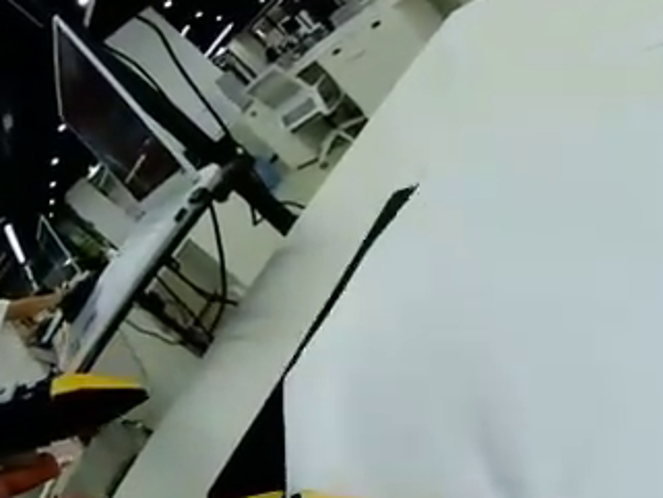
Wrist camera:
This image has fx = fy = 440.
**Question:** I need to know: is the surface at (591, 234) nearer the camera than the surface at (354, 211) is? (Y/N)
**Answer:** Y.

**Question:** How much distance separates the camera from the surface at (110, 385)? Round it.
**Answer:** 18 cm.

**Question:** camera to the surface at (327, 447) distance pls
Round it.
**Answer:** The depth is 23 cm.

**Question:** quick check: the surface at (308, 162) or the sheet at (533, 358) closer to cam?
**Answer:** The closer one is the sheet at (533, 358).

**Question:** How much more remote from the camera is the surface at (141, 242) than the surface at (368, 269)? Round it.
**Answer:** The surface at (141, 242) is farther by 14 cm.

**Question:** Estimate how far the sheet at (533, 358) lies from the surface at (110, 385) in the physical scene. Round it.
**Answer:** Looks like 20 cm.

